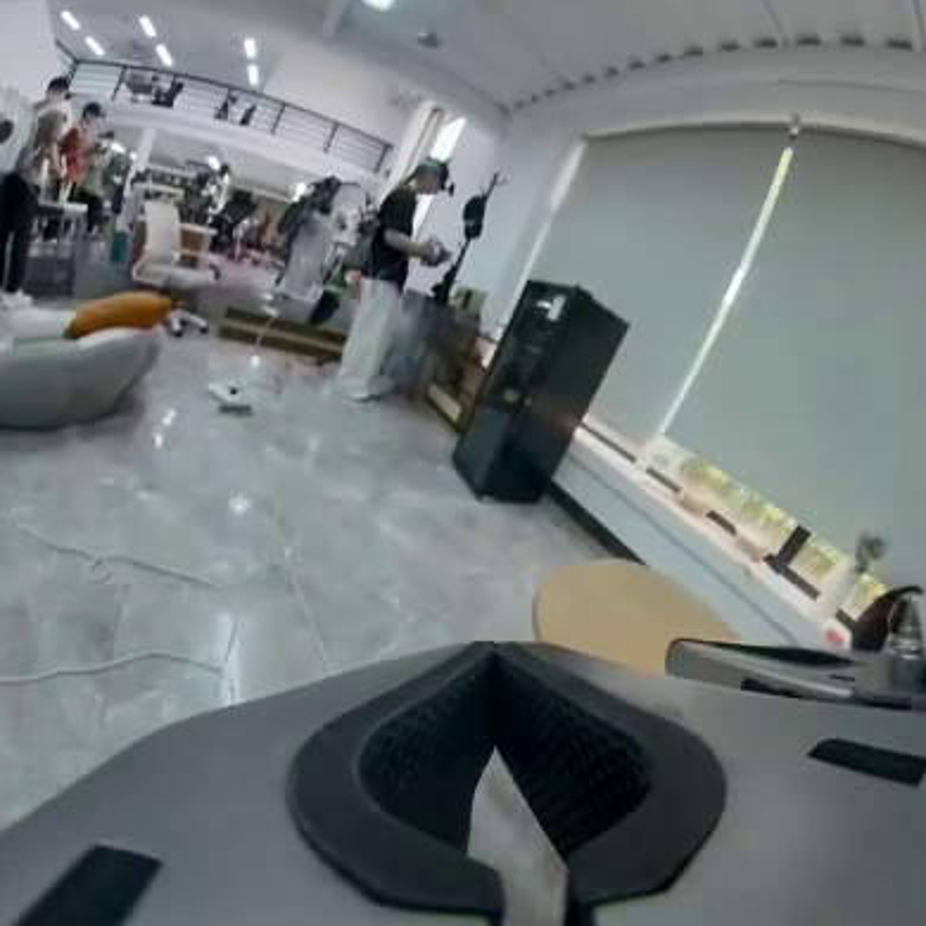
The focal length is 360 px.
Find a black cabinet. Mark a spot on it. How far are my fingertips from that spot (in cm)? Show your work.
Where the fingertips would meet: pixel (510, 629), depth ≈ 11.0 cm
Black cabinet: pixel (535, 392), depth ≈ 150.7 cm
Forward = object depth - fingertip depth = 150.7 - 11.0 = 139.7 cm
Right of the fingertips ≈ 20.6 cm
Down from the fingertips ≈ -36.4 cm
Distance = sqrt(forward^2 + right^2 + down^2) = sqrt(139.7^2 + 20.6^2 + (-36.4)^2) = 145.8 cm
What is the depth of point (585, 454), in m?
1.916
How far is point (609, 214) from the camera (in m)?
2.109
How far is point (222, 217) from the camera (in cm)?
273.7
